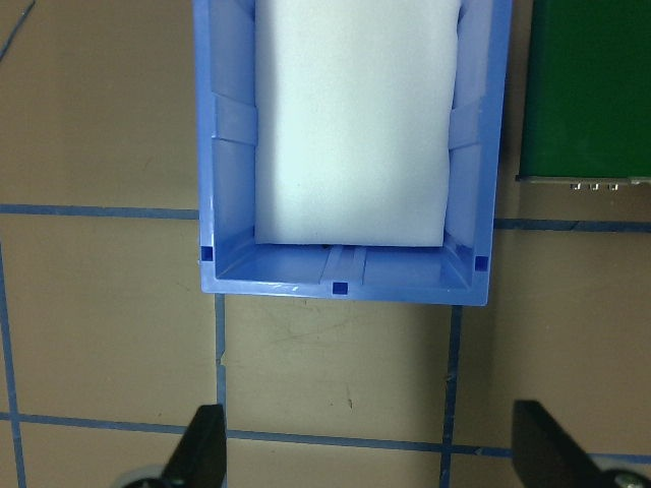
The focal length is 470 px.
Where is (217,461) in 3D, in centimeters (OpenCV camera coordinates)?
(-3.1, 6.1, 13.1)

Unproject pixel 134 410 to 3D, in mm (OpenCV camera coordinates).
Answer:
(-200, 170, 483)

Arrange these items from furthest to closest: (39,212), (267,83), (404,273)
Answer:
(39,212) > (267,83) > (404,273)

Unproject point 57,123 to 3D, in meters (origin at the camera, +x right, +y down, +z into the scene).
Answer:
(-0.255, -0.113, 0.440)

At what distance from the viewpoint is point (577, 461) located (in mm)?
109

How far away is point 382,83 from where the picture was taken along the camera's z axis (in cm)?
38.1

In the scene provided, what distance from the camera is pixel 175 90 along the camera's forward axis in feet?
1.389

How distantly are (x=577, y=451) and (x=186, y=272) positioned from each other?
0.393m

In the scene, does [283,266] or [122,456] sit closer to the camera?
[283,266]

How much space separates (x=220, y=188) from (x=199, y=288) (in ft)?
0.532

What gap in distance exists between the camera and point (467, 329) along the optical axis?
1.425 ft

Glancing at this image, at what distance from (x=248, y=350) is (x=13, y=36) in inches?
14.32

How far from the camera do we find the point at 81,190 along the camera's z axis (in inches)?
17.66

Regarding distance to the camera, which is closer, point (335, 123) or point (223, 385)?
point (335, 123)

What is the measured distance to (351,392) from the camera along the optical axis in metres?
0.456

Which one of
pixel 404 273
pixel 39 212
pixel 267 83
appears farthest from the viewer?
pixel 39 212

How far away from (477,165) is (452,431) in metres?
0.279

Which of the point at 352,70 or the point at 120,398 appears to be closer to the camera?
the point at 352,70

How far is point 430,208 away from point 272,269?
14.2 cm

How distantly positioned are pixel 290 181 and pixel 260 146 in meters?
0.038

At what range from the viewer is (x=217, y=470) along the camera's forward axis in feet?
0.431

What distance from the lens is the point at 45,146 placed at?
1.460 ft

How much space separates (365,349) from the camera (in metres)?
0.447
